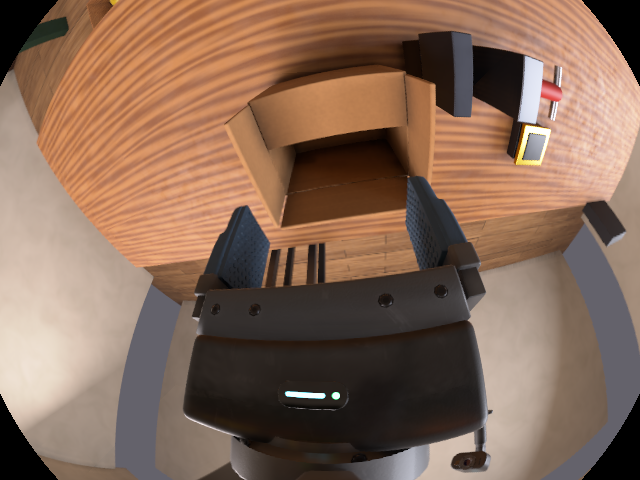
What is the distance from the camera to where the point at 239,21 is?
0.212 metres

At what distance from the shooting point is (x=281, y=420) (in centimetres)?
4.2

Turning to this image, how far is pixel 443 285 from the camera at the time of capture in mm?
58

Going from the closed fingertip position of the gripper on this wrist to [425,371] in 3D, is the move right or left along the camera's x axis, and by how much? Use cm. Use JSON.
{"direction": "right", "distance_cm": 2.1}

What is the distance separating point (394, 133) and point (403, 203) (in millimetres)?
143

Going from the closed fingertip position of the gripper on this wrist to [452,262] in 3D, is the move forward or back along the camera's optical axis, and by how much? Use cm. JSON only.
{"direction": "back", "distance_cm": 6.1}

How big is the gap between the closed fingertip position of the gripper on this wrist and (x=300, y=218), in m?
0.161

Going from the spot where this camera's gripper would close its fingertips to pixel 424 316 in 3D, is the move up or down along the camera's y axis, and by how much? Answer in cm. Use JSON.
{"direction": "down", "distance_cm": 3.8}

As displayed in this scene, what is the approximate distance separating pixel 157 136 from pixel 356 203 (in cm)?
49.1

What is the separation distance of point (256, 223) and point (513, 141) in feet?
1.956

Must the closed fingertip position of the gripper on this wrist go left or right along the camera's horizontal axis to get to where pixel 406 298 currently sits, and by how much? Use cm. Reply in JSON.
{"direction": "right", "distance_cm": 2.0}

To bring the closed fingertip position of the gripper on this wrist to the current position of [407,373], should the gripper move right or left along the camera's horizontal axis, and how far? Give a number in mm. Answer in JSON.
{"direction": "right", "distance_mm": 16}

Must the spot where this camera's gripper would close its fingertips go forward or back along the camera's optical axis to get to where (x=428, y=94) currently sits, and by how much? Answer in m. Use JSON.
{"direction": "forward", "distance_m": 0.020}

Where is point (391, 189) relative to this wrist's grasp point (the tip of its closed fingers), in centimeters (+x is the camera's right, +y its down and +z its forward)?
(9.5, -5.5, 15.5)

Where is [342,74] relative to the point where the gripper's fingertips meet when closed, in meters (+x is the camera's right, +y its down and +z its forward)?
(0.023, -0.198, 0.088)

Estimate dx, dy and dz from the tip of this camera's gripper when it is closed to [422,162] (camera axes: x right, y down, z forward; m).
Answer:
(0.115, -0.076, 0.092)

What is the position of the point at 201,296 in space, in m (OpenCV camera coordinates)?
(-0.055, 0.026, 0.086)

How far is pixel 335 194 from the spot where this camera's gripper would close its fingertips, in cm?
18.2

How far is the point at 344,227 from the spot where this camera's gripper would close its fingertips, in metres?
0.477

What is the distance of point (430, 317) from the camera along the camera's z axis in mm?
53
